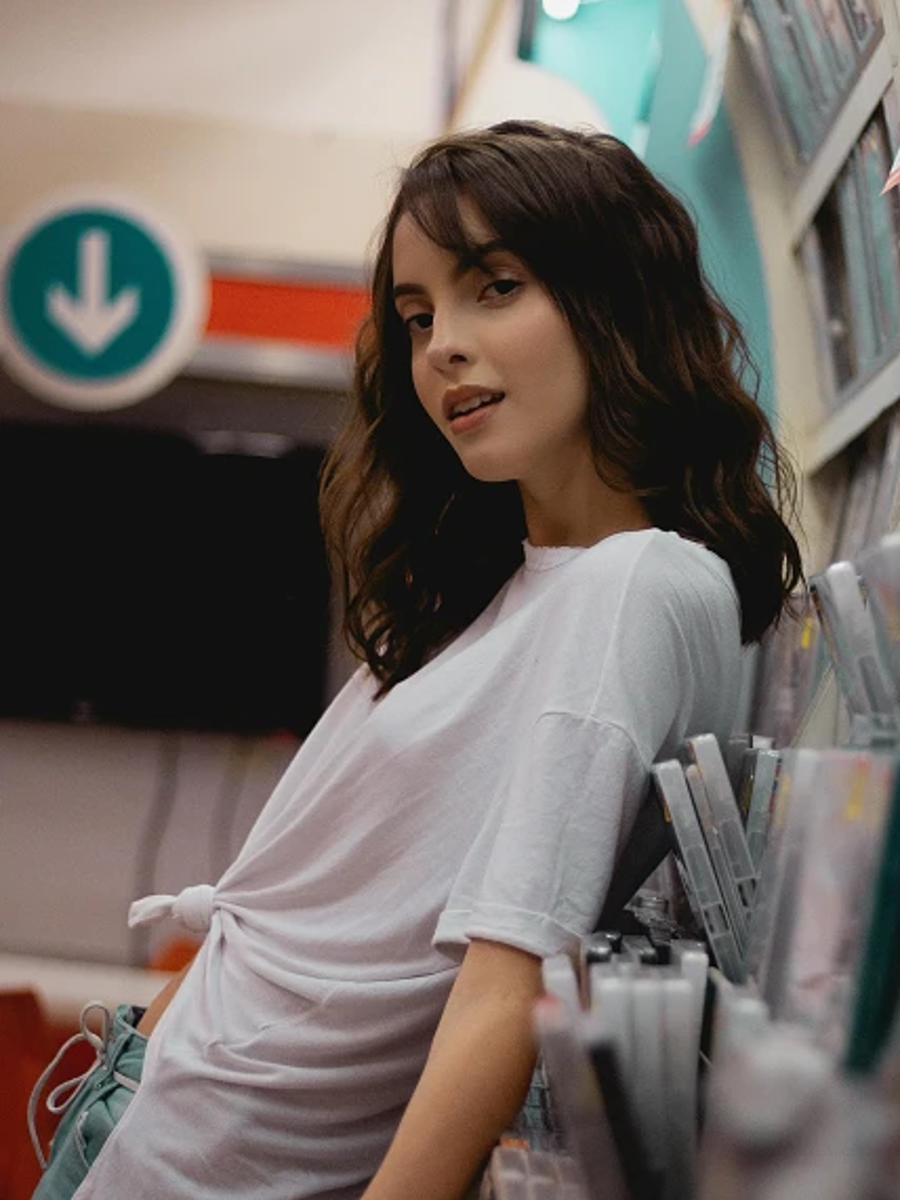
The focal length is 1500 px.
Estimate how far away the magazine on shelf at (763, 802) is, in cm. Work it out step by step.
Endpoints: (774, 749), (756, 874)
True size ≈ 8.3 cm
Size in the image = √((774 − 756)² + (874 − 749)²) = 126 px
Distance from the camera = focal length × true size / size in the image = 1500 × 8.3 / 126 = 98.8 cm
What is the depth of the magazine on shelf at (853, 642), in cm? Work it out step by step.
Endpoints: (830, 565), (880, 745)
True size ≈ 9.6 cm
Size in the image = √((880 − 830)² + (745 − 565)²) = 187 px
Distance from the camera = focal length × true size / size in the image = 1500 × 9.6 / 187 = 77.0 cm
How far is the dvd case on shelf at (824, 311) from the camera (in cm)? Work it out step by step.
Endpoints: (816, 214), (844, 394)
True size ≈ 30.5 cm
Size in the image = √((844 − 816)² + (394 − 214)²) = 182 px
Distance from the camera = focal length × true size / size in the image = 1500 × 30.5 / 182 = 251.4 cm
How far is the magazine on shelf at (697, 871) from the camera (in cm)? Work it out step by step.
Endpoints: (663, 761), (735, 983)
True size ≈ 14.6 cm
Size in the image = √((735 − 663)² + (983 − 761)²) = 233 px
Distance from the camera = focal length × true size / size in the image = 1500 × 14.6 / 233 = 94.0 cm
